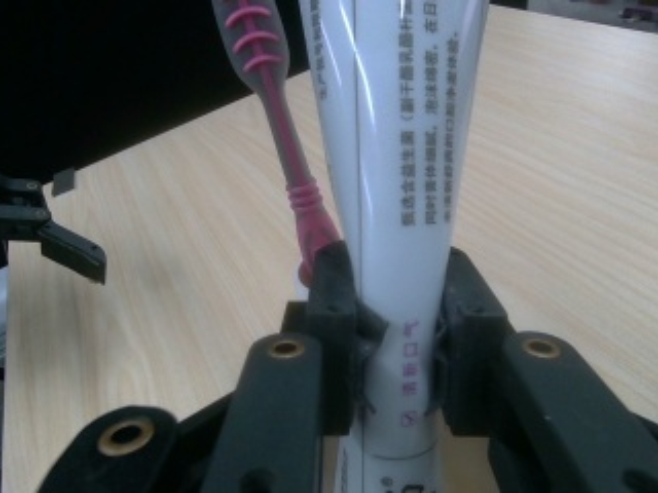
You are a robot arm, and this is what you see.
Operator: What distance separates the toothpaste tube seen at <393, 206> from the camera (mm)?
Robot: 72
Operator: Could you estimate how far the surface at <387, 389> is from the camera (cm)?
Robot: 8.3
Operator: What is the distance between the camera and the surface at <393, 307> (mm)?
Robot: 78
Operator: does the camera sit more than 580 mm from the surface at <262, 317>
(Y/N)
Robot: N.
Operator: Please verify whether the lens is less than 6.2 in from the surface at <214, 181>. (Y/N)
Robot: N.
